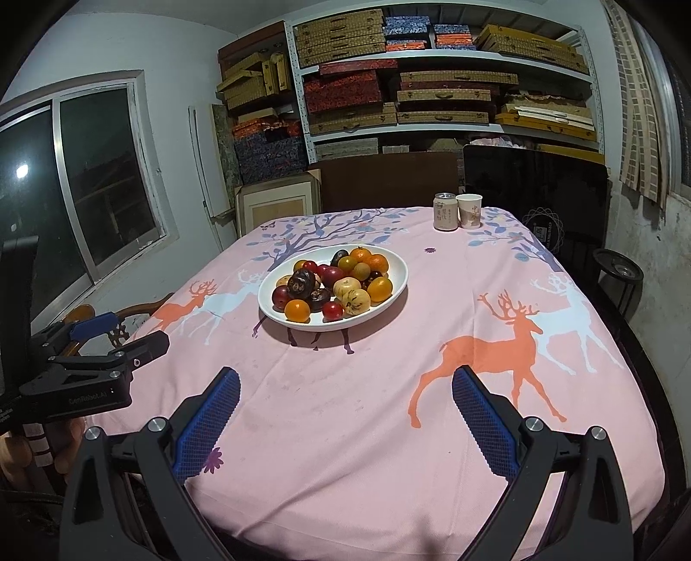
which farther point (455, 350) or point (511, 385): Point (455, 350)
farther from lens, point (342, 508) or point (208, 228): Point (208, 228)
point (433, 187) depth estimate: 139.4 centimetres
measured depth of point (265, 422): 26.2 centimetres
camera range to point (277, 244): 72.8 centimetres
